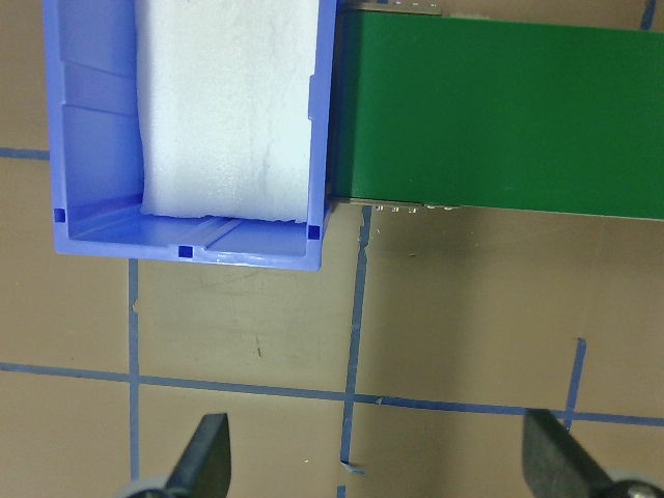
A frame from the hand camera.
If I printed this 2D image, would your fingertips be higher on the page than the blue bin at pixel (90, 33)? No.
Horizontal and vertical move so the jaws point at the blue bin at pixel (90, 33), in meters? Left 0.202 metres, up 0.200 metres.
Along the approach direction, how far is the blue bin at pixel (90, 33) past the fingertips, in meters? 0.231 metres.
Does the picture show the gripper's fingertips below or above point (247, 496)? Above.
